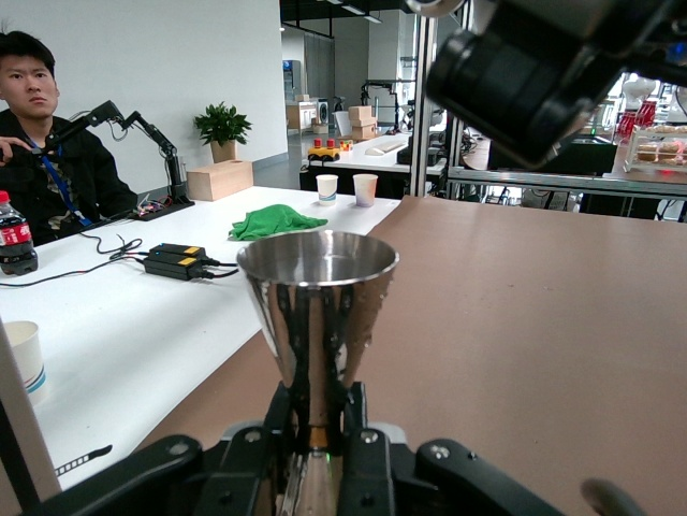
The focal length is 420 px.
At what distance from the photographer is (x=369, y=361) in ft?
1.756

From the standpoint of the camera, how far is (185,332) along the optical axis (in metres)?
0.614

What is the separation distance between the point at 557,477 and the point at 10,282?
0.929 metres

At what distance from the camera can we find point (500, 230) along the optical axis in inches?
40.41

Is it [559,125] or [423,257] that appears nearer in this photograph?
[559,125]

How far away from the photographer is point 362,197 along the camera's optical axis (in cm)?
127.8

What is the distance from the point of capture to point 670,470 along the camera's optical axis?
0.382m

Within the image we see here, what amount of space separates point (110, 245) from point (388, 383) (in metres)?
0.772

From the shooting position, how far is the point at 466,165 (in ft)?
6.153

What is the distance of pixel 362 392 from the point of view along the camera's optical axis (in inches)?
6.00

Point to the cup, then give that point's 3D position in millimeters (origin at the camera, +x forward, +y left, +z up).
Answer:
[318, 296], at (106, 7, -8)

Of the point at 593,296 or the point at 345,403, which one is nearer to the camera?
the point at 345,403

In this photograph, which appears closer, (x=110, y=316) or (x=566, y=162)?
(x=110, y=316)

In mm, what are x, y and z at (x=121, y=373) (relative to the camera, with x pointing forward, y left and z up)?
(525, 286, -141)

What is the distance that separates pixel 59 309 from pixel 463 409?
2.127 ft

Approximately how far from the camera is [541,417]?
17.47 inches

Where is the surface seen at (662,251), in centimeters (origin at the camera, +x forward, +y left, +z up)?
(89.8, -68.8, 2.6)

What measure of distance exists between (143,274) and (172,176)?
543 mm
